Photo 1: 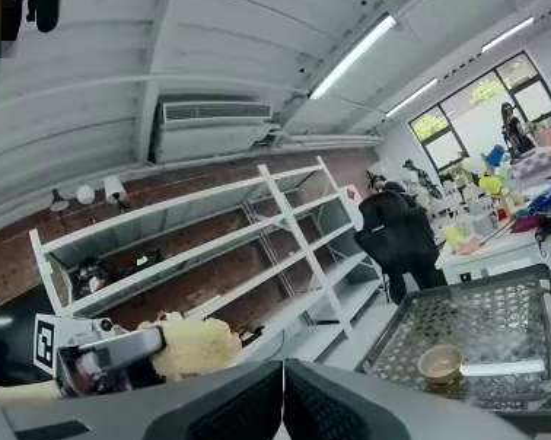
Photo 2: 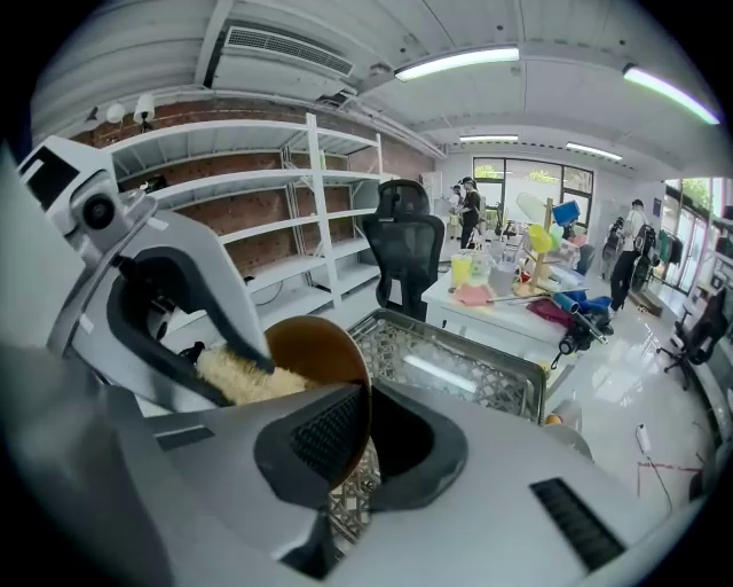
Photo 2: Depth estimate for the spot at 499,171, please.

About 3.17 metres from the camera.

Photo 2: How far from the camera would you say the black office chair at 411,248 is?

Looks like 0.80 metres.

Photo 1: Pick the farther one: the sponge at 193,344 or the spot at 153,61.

The spot at 153,61.

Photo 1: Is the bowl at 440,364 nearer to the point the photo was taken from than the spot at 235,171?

Yes.

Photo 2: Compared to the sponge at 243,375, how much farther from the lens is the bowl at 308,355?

0.07 metres.

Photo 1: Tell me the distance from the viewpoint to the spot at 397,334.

Estimated at 0.67 metres.

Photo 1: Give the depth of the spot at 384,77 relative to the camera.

That's 3.07 metres.

